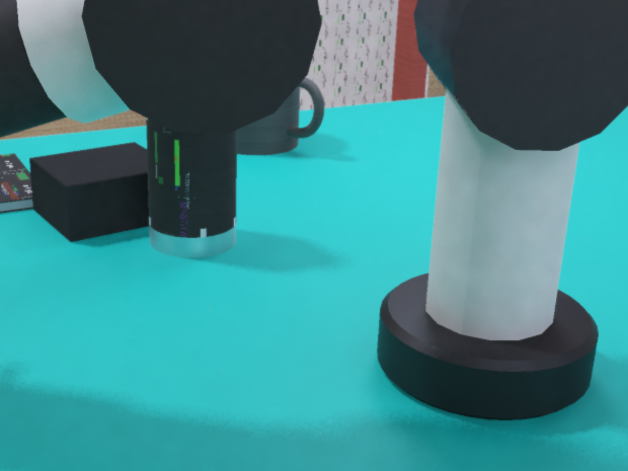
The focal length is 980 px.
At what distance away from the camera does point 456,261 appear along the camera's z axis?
0.501 meters

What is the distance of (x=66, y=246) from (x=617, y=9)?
0.413 metres

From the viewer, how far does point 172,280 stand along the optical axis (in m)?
0.640

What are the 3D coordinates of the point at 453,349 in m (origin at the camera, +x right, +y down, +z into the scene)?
(0.070, 0.058, 0.495)

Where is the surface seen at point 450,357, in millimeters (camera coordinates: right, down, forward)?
(69, 61, 492)

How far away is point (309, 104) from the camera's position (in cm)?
277.0

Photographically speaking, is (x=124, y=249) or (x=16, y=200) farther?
(x=16, y=200)

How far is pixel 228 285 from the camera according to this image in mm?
636

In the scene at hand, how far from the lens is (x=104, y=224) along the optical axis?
2.303 ft

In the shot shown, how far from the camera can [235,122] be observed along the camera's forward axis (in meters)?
0.385

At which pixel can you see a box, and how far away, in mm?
(92, 190), 687 mm

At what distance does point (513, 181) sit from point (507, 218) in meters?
0.019

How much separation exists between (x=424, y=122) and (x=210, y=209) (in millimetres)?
413

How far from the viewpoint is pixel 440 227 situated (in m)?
0.508

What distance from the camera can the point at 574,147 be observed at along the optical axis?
0.484 meters

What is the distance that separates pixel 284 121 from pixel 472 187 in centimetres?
43.2
